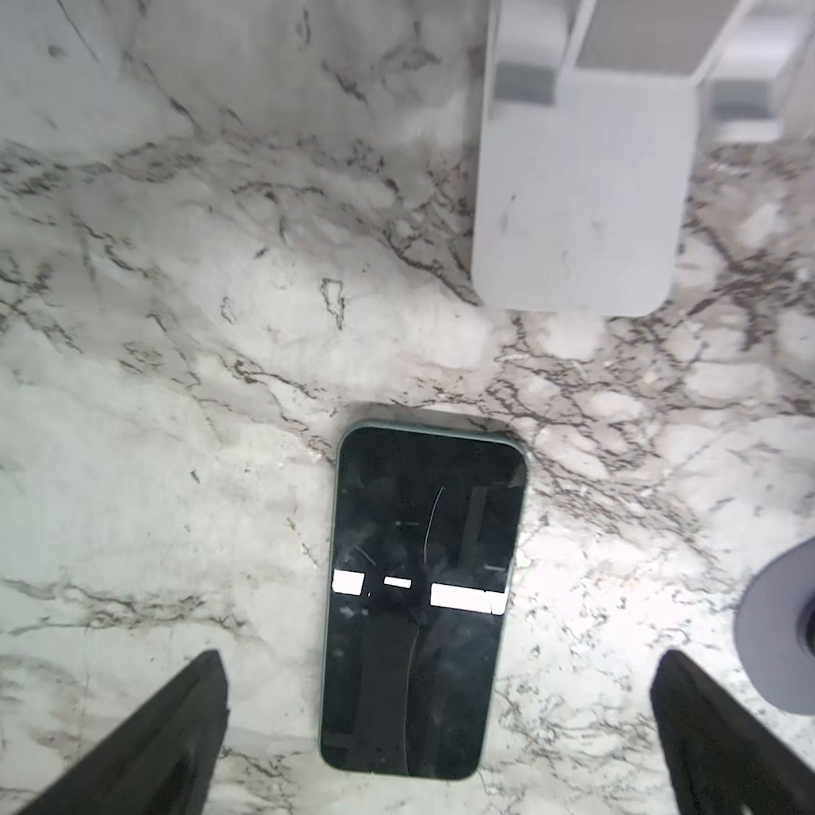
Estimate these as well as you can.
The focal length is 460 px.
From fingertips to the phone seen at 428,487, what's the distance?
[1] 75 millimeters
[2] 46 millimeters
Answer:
1
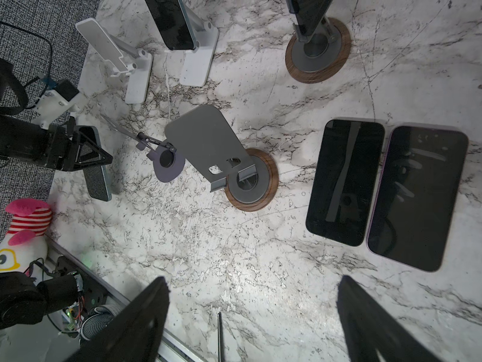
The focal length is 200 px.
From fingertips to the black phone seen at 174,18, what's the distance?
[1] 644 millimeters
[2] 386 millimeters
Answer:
2
